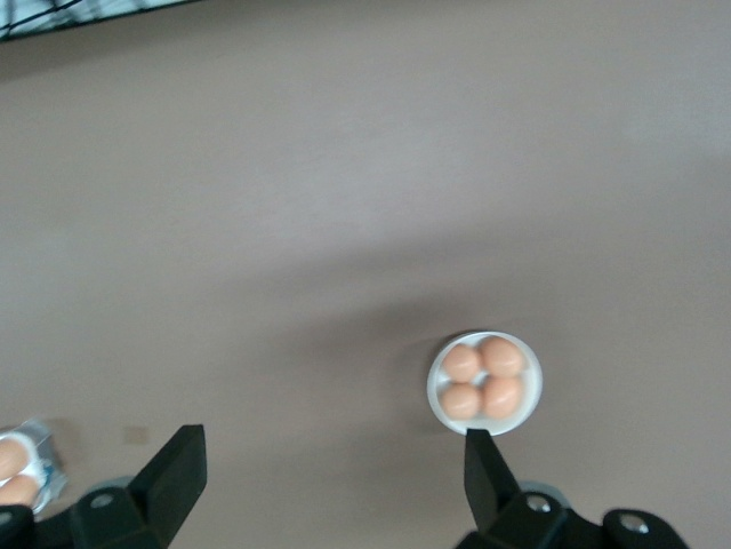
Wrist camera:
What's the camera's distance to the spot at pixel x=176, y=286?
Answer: Around 50.7 cm.
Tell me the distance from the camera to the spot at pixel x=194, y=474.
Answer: It's roughly 14.2 cm from the lens.
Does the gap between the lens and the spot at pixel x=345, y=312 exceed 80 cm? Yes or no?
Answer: no
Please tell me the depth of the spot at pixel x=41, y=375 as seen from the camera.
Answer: It's about 51.8 cm away.
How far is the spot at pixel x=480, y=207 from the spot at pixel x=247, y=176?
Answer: It comes to 26.4 cm.
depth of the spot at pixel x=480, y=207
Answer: Somewhere near 50.0 cm.
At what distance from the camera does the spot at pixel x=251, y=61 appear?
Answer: Close to 47.7 cm.
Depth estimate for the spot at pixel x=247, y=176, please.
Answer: Around 49.2 cm.
